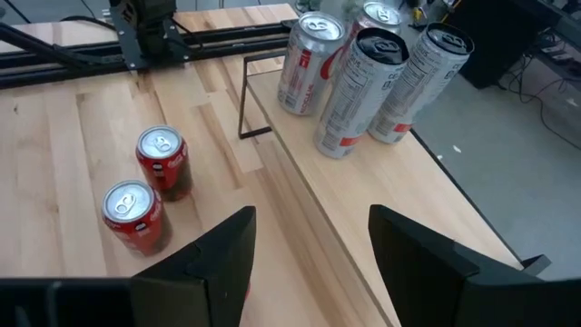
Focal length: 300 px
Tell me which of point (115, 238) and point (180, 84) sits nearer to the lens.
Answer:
Closer: point (115, 238)
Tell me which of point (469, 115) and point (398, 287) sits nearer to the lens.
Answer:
Closer: point (398, 287)
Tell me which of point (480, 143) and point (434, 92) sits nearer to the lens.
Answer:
Closer: point (434, 92)
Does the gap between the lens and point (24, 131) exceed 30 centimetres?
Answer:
yes
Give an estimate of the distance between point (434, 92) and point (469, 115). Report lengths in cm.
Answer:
My estimate is 207.9 centimetres.
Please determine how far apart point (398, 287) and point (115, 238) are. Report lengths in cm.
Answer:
Roughly 44.9 centimetres.
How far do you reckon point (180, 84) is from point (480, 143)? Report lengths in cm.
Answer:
Somewhere around 200.3 centimetres.
